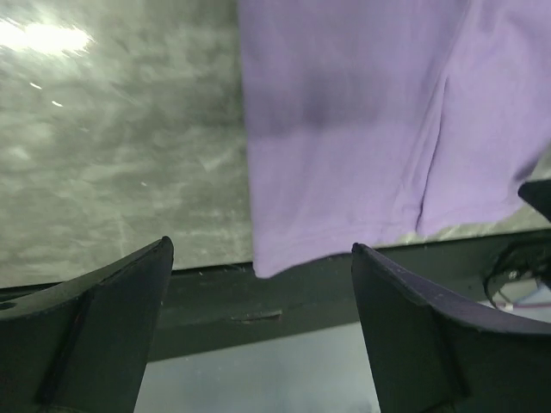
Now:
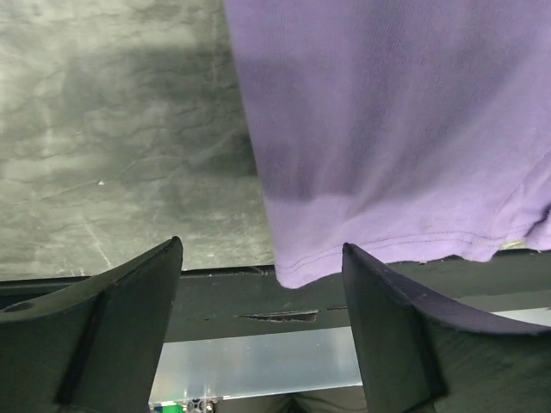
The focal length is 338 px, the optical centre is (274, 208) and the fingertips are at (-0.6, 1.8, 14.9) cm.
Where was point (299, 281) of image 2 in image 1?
[270, 270]
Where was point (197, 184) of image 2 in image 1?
[206, 185]
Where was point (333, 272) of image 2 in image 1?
[294, 264]
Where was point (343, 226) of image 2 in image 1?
[299, 218]
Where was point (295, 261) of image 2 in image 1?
[268, 250]
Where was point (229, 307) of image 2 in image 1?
[211, 310]
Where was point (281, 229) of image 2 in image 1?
[260, 217]
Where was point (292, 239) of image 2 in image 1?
[267, 228]
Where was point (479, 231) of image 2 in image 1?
[385, 220]
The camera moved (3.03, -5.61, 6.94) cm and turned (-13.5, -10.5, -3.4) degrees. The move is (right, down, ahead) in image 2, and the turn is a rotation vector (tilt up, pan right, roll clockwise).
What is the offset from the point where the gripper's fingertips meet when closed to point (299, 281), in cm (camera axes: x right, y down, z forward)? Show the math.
Match in image 1: (270, 270)
Lens distortion: small
With the camera's turn undone = (270, 270) rotated by (13.5, 10.5, 3.4) degrees = (331, 191)
Shift in y = 191 - 281 = -90 px
Pixels from centre = 191 - 208 = -17 px
Depth = (focal length · move down - pixels from centre · move ahead) / shift = (338 · (-5.61) - (-17) · 6.94) / (-90) = (-1896.18 - (-117.98)) / (-90) = -1778.2 / (-90) = 19.8 cm
Right of the camera = (x - centre x) · depth / focal length = (299 - 274) · 19.8 / 338 = 1.5 cm
Down from the camera = (y - centre y) · depth / focal length = (281 - 208) · 19.8 / 338 = 4.3 cm
Offset = (right, down, depth) - fingertips = (1.5, 4.3, 19.8) - (-0.6, 1.8, 14.9) = (2.1, 2.5, 4.9) cm
Between the fingers? no
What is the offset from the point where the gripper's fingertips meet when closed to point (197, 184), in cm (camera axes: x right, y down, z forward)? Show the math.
Match in image 1: (206, 185)
Lens distortion: small
With the camera's turn undone = (206, 185) rotated by (13.5, 10.5, 3.4) degrees = (271, 101)
Shift in y = 101 - 184 = -83 px
Pixels from centre = 101 - 208 = -107 px
Depth = (focal length · move down - pixels from centre · move ahead) / shift = (338 · (-5.61) - (-107) · 6.94) / (-83) = (-1896.18 - (-742.58)) / (-83) = -1153.6 / (-83) = 13.9 cm
Right of the camera = (x - centre x) · depth / focal length = (197 - 274) · 13.9 / 338 = -3.2 cm
Down from the camera = (y - centre y) · depth / focal length = (184 - 208) · 13.9 / 338 = -1.0 cm
Offset = (right, down, depth) - fingertips = (-3.2, -1.0, 13.9) - (-0.6, 1.8, 14.9) = (-2.6, -2.8, -1.0) cm
Between the fingers? no
